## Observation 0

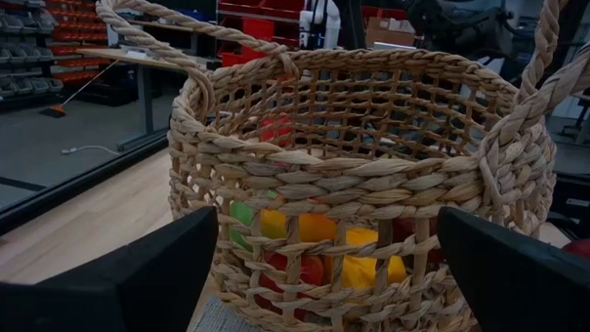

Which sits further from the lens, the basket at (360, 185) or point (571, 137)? point (571, 137)
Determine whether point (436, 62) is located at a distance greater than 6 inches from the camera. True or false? true
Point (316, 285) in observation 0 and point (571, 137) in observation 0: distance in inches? ~239 inches
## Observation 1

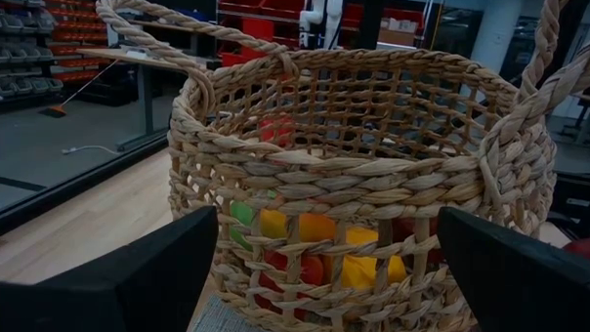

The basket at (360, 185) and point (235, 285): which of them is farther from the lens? point (235, 285)
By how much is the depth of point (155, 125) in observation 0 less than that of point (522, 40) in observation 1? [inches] 41 inches
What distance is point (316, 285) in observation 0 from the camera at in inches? ~7 inches
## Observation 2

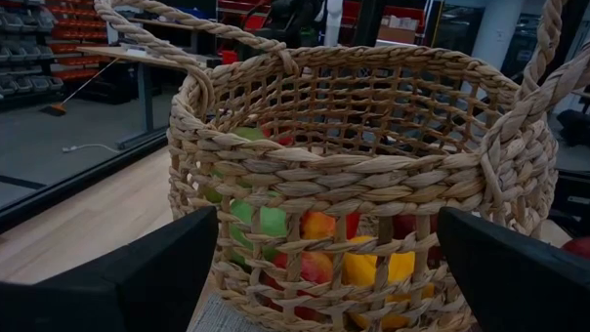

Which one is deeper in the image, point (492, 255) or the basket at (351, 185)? the basket at (351, 185)
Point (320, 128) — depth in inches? ~15 inches
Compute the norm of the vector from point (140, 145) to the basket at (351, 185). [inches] ~22 inches
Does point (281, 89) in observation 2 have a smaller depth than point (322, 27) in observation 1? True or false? true
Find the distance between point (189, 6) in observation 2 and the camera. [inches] ~194 inches
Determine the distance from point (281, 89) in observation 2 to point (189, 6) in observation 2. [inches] ~213 inches
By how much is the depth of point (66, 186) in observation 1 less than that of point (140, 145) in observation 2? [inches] 7 inches
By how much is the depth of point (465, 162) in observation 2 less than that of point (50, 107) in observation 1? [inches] 148 inches
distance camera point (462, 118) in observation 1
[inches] ~12 inches
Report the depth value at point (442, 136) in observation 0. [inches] ~13 inches
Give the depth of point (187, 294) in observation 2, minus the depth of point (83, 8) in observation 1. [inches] -166 inches
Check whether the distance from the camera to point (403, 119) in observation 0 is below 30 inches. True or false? true
